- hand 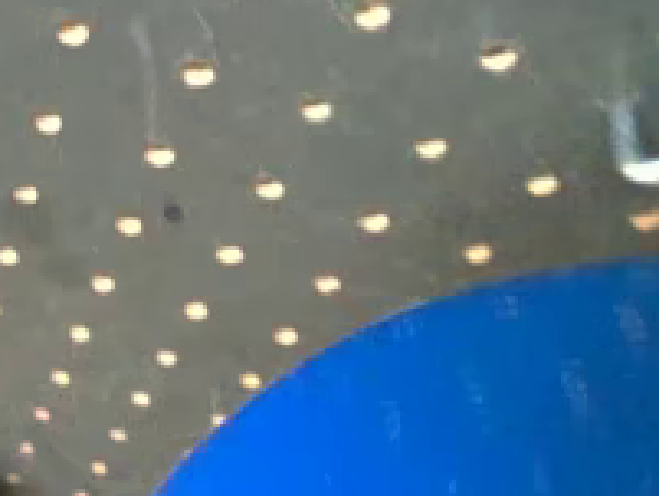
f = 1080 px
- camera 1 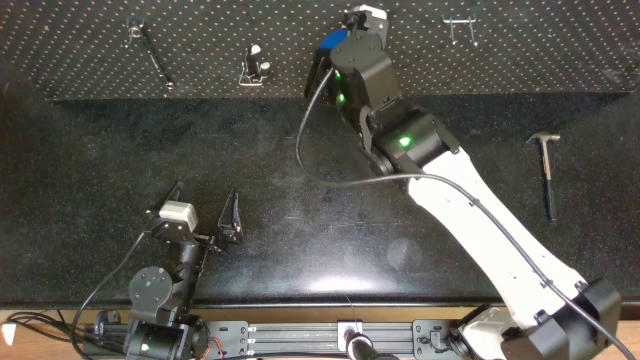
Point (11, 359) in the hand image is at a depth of 0.22 metres.
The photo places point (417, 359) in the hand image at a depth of 0.07 metres.
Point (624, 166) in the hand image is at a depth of 0.17 metres.
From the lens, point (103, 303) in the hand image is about 0.21 metres away.
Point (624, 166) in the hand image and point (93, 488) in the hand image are 0.16 metres apart.
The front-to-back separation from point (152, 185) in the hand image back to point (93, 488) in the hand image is 0.09 metres.
